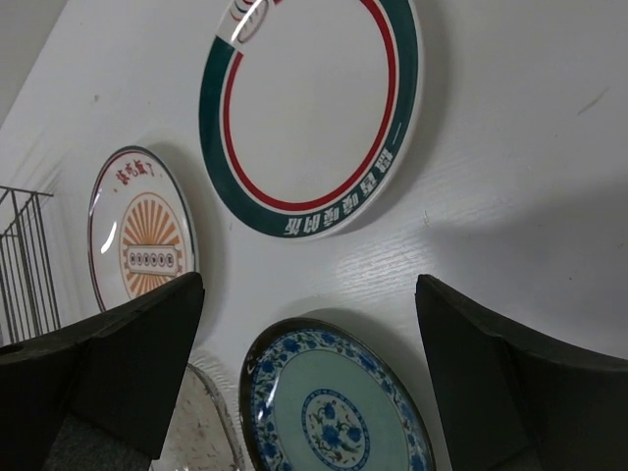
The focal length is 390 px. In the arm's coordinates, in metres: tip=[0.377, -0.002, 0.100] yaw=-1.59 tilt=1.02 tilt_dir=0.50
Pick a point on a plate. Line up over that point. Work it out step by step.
Plate: pixel (312, 85)
Where the gripper would land: (405, 264)
Offset right in the picture ≈ -0.062 m
Offset up in the picture ≈ 0.108 m
Picture right, in the arm's axes = (cos(yaw), sin(yaw)) = (cos(-1.59), sin(-1.59)) = (-0.019, -1.000)
Picture up, in the arm's axes = (-sin(yaw), cos(yaw)) = (1.000, -0.019)
Move = offset right × picture right + offset up × picture up = -0.062 × (-0.019, -1.000) + 0.108 × (1.000, -0.019) = (0.109, 0.060) m
New position = tip + move = (0.377, -0.002) + (0.109, 0.060) = (0.486, 0.058) m
Length of the move = √(0.109² + 0.060²) = 0.124 m
Already lined up (within 0.02 m)? 0.124 ≥ 0.02, so no
